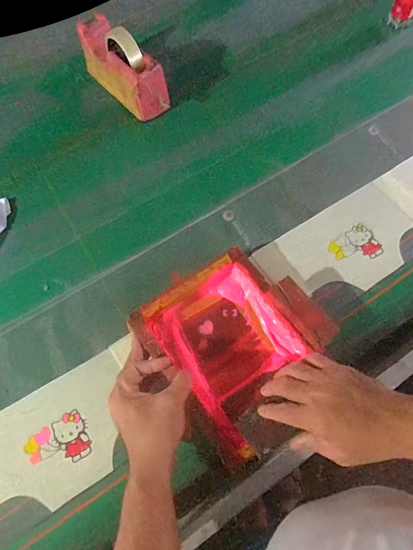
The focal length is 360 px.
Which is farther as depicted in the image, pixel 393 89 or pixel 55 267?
pixel 393 89

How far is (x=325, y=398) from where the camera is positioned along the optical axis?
1.338 ft

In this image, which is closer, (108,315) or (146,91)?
(108,315)

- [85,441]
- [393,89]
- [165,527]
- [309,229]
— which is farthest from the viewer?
[393,89]

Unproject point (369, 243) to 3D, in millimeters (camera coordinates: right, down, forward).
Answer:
(277, -54, 618)

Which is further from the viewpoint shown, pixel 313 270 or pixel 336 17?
pixel 336 17

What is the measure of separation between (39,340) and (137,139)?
16.45 inches

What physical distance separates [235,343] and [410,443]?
0.253 m

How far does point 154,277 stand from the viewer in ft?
1.941

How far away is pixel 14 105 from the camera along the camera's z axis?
2.544 ft

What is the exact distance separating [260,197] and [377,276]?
0.239m

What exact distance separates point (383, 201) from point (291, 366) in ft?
1.239

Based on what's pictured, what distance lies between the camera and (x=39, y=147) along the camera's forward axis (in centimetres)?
72.2

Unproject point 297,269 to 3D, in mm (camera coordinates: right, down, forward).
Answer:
(151, -10, 602)

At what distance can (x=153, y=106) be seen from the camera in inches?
27.22

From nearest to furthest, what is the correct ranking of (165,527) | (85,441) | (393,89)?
(165,527), (85,441), (393,89)

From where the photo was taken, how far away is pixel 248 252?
2.020ft

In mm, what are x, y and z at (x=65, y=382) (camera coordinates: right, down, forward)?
(-206, 158, 533)

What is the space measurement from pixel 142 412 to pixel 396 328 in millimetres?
397

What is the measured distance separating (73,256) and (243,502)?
454 millimetres

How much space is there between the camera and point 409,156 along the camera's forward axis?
68.5 centimetres

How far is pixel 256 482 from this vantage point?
19.42 inches

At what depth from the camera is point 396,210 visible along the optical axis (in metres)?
0.637
